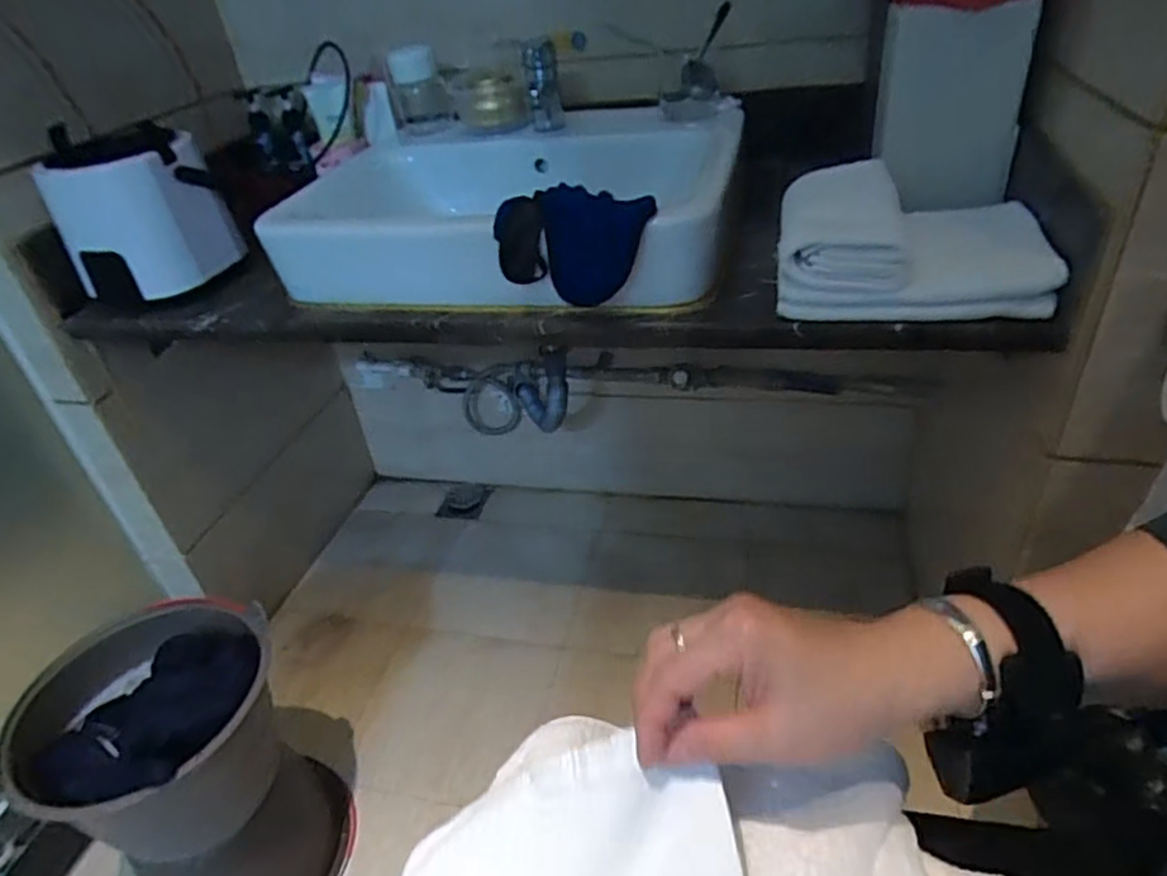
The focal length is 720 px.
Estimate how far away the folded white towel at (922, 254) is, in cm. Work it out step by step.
Opposite edges: (776, 268), (1069, 270)
True span ≈ 30.2 cm
Span in the image = √((1069 − 776)² + (270 − 268)²) = 293 px
Depth = focal length × true span ÷ span in the image = 720 × 30.2 ÷ 293 = 74.2 cm
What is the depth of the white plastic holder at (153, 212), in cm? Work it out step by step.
Opposite edges: (62, 123), (145, 302)
True span ≈ 24.9 cm
Span in the image = √((145 − 62)² + (302 − 123)²) = 197 px
Depth = focal length × true span ÷ span in the image = 720 × 24.9 ÷ 197 = 91.0 cm
